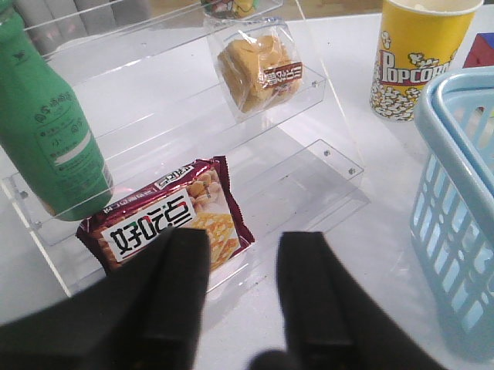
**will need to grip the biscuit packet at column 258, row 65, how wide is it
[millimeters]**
91 mm.

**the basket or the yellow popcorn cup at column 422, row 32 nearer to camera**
The basket.

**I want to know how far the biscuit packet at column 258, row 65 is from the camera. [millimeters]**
394 mm.

